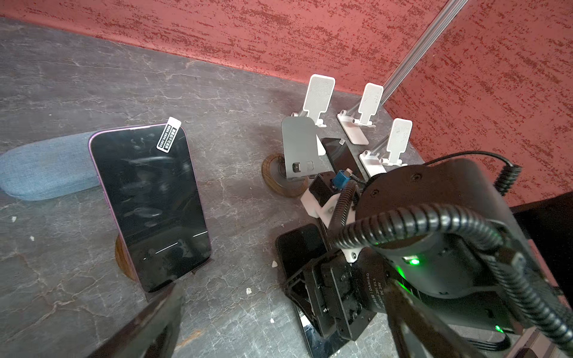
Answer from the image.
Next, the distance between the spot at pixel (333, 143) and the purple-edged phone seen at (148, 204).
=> 16.3 inches
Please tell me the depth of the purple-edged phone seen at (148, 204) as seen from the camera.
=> 7.2 inches
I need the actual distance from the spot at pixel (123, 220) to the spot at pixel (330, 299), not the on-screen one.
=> 7.7 inches
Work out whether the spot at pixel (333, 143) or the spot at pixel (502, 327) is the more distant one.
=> the spot at pixel (333, 143)
